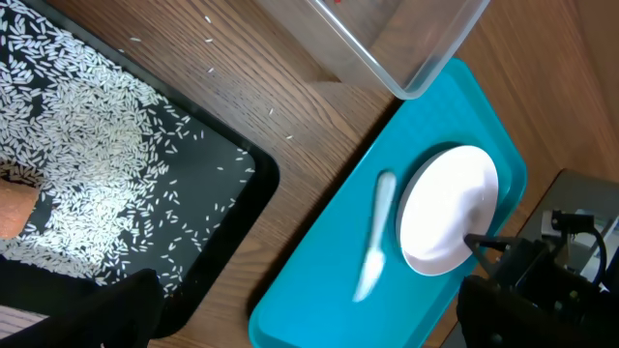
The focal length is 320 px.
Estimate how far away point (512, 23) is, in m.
0.415
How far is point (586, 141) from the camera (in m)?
0.585
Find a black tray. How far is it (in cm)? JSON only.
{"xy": [44, 291], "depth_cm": 23.6}
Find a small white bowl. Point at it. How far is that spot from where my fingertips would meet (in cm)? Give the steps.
Where the fingertips would meet: pixel (307, 286), depth ≈ 9.5 cm
Small white bowl: pixel (448, 203), depth ≈ 43.5 cm
Ahead = object depth - fingertip depth = 43.5 - 9.5 = 34.0 cm
Right of the fingertips ≈ 19.2 cm
Down from the fingertips ≈ 0.6 cm
Distance = √(ahead² + right² + down²) = √(34.0² + 19.2² + 0.6²) = 39.1 cm
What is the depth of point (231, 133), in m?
0.282
